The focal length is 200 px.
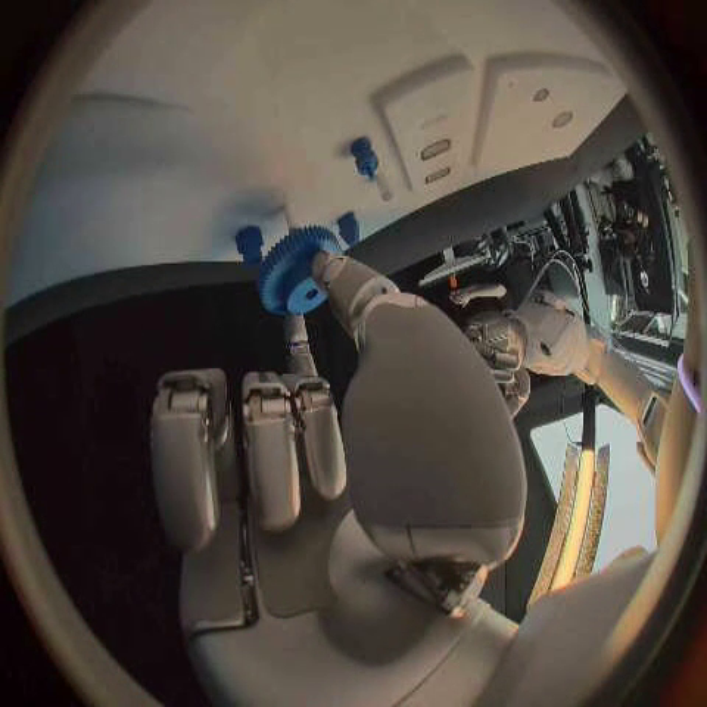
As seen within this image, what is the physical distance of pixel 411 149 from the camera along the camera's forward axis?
102 mm

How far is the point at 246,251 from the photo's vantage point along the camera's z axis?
0.14 meters

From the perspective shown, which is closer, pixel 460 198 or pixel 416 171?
pixel 416 171

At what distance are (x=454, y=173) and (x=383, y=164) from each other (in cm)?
7.9

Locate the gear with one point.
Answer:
[299, 270]

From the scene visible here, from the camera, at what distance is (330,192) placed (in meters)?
0.14

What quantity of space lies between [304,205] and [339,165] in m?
0.04

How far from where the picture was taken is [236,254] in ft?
0.51

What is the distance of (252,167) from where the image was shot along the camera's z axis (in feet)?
0.27

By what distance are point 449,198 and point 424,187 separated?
2.89 inches

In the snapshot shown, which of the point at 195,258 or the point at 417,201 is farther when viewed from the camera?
the point at 417,201

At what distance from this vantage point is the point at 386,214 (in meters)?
0.21

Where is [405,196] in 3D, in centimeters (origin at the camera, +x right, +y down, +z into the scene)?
(5.9, -13.0, 17.5)

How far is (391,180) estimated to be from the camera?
143 mm

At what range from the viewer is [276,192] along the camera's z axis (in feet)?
0.37

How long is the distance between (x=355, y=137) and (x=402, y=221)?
0.17 meters

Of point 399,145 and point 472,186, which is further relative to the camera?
point 472,186

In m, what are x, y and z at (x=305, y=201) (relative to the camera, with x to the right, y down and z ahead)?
(-0.034, -0.095, 0.135)
